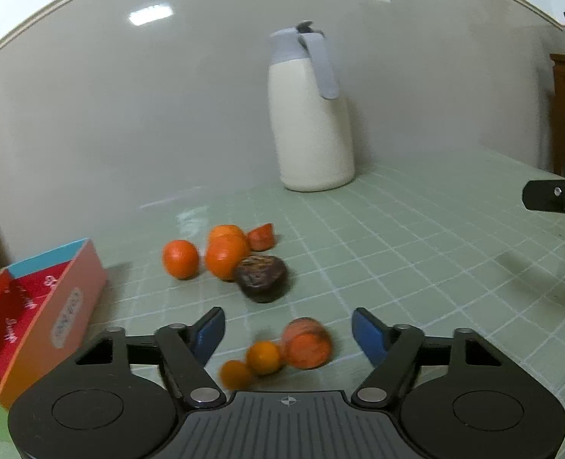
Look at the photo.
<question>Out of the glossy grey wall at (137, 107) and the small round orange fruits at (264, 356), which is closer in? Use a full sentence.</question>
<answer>Weighing the glossy grey wall at (137, 107) against the small round orange fruits at (264, 356) for camera distance, the nearer is the small round orange fruits.</answer>
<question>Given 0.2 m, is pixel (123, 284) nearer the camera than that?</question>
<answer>no</answer>
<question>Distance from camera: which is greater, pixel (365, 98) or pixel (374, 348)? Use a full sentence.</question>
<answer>As for pixel (365, 98) and pixel (374, 348), the farther away is pixel (365, 98).</answer>
